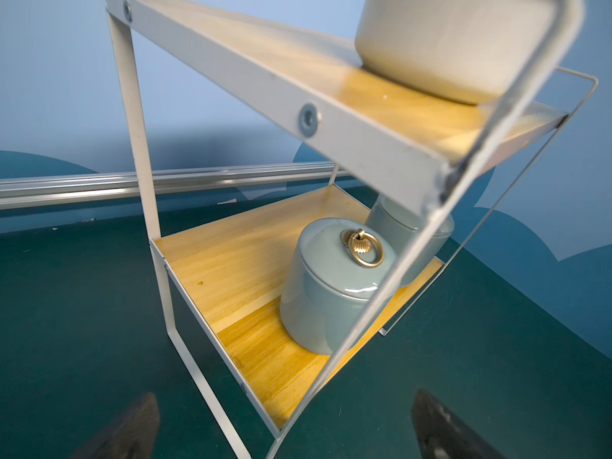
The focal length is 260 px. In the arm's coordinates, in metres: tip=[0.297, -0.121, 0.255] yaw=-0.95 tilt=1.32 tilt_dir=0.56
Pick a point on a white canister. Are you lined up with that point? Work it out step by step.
White canister: pixel (453, 48)
Spot straight below the gripper: below the picture
Gap right in the picture ≈ 0.042 m
Gap up in the picture ≈ 0.076 m
Picture right, in the arm's axes = (cos(yaw), sin(yaw)) = (cos(-0.95), sin(-0.95)) = (0.582, -0.813)
Picture up, in the arm's axes = (-sin(yaw), cos(yaw)) = (0.813, 0.582)
Move = gap right * picture right + gap up * picture up = 0.042 * (0.582, -0.813) + 0.076 * (0.813, 0.582) = (0.086, 0.010) m
Goal = tip + move = (0.297, -0.121) + (0.086, 0.010) = (0.383, -0.111) m
Length of the move = sqrt(0.086^2 + 0.010^2) = 0.087 m
Lined up (within 0.02 m)? 0.087 >= 0.02, so no
